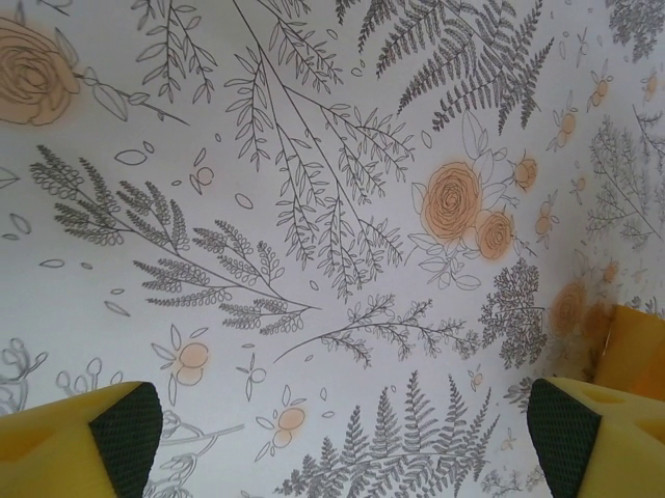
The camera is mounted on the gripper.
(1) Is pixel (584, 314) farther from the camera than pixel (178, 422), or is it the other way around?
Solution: Pixel (584, 314).
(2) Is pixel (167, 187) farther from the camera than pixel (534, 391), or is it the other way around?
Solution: Pixel (167, 187).
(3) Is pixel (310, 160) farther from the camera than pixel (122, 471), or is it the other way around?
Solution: Pixel (310, 160).
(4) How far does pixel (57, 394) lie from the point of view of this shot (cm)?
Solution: 13.3 centimeters.
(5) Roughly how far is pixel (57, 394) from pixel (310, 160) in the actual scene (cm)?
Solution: 12.0 centimeters.
